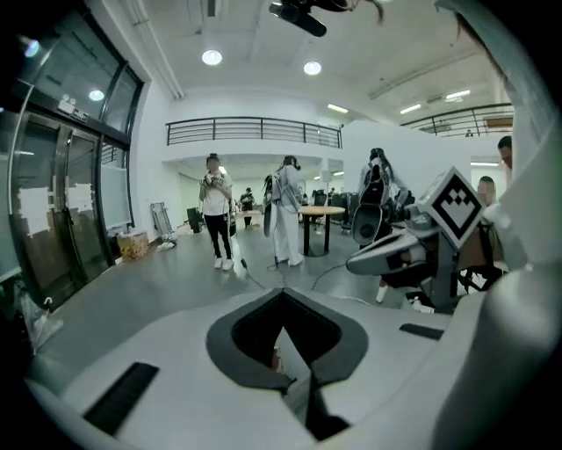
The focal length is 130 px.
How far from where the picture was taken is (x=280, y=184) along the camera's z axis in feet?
5.402

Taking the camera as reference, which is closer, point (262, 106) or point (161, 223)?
point (161, 223)

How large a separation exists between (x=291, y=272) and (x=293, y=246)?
34.8 cm

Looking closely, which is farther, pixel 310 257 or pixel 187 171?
pixel 187 171

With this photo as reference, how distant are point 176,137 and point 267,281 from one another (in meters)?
4.584

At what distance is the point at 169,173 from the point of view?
3.283m

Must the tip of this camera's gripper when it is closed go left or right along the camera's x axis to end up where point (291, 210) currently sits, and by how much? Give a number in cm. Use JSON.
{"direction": "right", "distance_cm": 12.8}

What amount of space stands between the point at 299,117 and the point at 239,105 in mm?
2063

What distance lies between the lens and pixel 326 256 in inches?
79.82

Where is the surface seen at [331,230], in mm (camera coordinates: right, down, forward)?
(1347, 139, 3442)

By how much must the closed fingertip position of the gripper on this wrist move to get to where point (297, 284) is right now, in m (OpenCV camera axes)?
(0.169, 0.603, 1.295)

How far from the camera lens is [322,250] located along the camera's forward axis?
2.230 metres

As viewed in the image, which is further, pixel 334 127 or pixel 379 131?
pixel 334 127

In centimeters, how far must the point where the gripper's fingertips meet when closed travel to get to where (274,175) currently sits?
169.3

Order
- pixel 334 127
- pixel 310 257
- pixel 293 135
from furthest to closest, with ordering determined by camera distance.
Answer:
pixel 334 127, pixel 293 135, pixel 310 257

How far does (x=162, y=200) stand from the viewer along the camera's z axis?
2.987 m

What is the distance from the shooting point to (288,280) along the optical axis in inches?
58.09

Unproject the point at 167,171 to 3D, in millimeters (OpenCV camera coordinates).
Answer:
(-3498, -1652, 3170)

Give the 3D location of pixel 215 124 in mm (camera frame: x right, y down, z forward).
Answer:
(-1960, -3022, 3156)

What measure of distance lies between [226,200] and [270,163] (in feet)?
12.117

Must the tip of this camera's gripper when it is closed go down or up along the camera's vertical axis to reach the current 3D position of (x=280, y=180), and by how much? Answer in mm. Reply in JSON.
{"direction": "up", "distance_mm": 628}

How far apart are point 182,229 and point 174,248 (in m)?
1.566

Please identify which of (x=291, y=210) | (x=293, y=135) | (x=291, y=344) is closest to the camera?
(x=291, y=344)

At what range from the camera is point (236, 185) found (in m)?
7.084

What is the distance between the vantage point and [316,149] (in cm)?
411.4

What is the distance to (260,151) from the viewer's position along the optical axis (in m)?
3.660

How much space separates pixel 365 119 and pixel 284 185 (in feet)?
23.060
